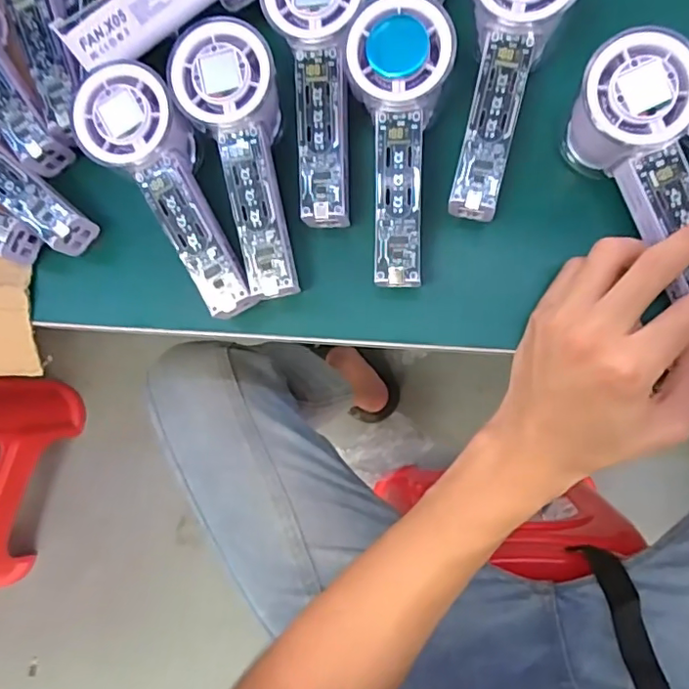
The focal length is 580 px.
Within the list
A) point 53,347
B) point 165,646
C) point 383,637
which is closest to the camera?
point 383,637

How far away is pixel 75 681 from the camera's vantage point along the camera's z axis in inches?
50.51

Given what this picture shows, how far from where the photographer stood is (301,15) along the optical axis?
0.318m

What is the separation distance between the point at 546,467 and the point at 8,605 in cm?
132.5

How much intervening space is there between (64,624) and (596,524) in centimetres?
117.4

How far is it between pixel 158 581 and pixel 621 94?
1415 millimetres

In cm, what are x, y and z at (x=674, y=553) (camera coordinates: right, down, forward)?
(27.9, 17.7, 48.1)

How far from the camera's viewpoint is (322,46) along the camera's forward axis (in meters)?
0.323

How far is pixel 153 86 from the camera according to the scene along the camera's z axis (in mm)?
326

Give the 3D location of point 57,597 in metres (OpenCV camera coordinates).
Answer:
(-0.633, 0.558, 1.271)

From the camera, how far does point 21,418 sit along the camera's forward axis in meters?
1.082

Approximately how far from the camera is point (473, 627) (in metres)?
0.455

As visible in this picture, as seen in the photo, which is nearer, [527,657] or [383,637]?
[383,637]

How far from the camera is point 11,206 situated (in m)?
0.348

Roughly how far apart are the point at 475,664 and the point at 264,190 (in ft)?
1.222

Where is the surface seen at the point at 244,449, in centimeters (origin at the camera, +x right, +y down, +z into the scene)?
(-9.0, 9.4, 51.9)

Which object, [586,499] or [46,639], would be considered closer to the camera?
[586,499]

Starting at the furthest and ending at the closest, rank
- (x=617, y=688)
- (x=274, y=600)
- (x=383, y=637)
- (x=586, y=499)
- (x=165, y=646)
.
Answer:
(x=165, y=646) → (x=586, y=499) → (x=274, y=600) → (x=617, y=688) → (x=383, y=637)

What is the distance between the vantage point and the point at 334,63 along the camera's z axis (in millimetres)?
322

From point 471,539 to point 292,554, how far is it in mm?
223

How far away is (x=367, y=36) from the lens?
1.002ft

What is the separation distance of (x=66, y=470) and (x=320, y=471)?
0.925m

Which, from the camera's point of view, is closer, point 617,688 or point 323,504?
point 617,688
